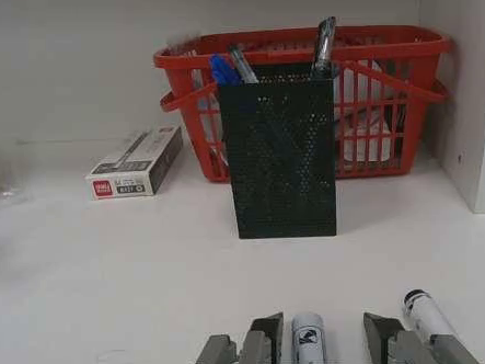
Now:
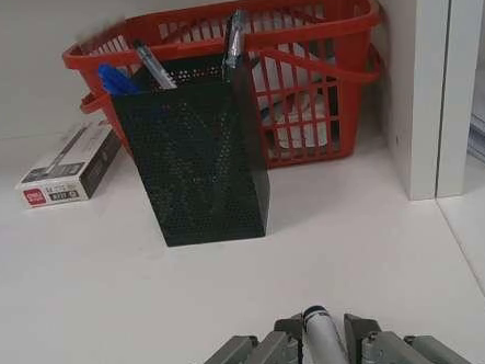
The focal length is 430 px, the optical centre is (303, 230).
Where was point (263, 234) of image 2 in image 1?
[334, 233]
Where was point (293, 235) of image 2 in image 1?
[364, 236]
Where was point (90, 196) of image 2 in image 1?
[154, 192]
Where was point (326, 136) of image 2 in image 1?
[390, 152]
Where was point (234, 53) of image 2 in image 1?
[324, 57]
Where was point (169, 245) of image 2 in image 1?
[241, 237]
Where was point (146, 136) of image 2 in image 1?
[242, 126]
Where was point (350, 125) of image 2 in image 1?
[412, 144]
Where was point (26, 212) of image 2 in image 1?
[92, 203]
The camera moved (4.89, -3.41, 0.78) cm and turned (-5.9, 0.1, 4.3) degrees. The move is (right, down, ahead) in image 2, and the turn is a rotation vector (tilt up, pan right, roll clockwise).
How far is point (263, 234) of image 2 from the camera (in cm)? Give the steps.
In image 1: (334, 233)
Lens distortion: small
Corrected for the turn = (334, 233) rotated by (5.9, -0.1, -4.3) degrees = (332, 186)
Disparity in x = 332 - 263 = 69 px
Pixels from centre = 332 - 303 = 29 px
Depth = (focal length * move right - pixels from centre * move ahead) / disparity = (430 * 4.89 - 29 * 0.78) / 69 = (2102.7 - 22.62) / 69 = 2080.08 / 69 = 30.1 cm
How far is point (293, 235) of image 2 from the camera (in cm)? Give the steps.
In image 1: (364, 236)
Lens distortion: small
Corrected for the turn = (364, 236) rotated by (5.9, -0.1, -4.3) degrees = (362, 187)
Disparity in x = 362 - 293 = 69 px
Pixels from centre = 362 - 303 = 59 px
Depth = (focal length * move right - pixels from centre * move ahead) / disparity = (430 * 4.89 - 59 * 0.78) / 69 = (2102.7 - 46.02) / 69 = 2056.68 / 69 = 29.8 cm
